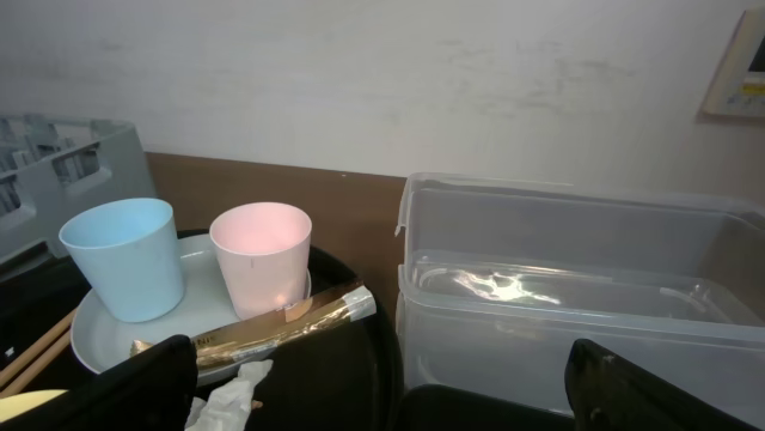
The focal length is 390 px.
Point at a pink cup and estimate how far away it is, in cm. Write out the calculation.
Pixel: (261, 231)
Opposite edges: (252, 203), (285, 304)
Size in pixels = sqrt((285 - 252)**2 + (304 - 203)**2) = 106 px
Real size ~ 9.0 cm
Distance from the camera = focal length * real size / size in pixels = 390 * 9.0 / 106 = 33.1 cm
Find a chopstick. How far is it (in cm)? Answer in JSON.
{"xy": [51, 337], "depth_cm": 30.4}
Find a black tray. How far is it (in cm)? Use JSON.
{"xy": [332, 383], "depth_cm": 28.1}
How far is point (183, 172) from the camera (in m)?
0.611
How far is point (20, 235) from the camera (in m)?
0.357
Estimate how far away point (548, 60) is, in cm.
51.8
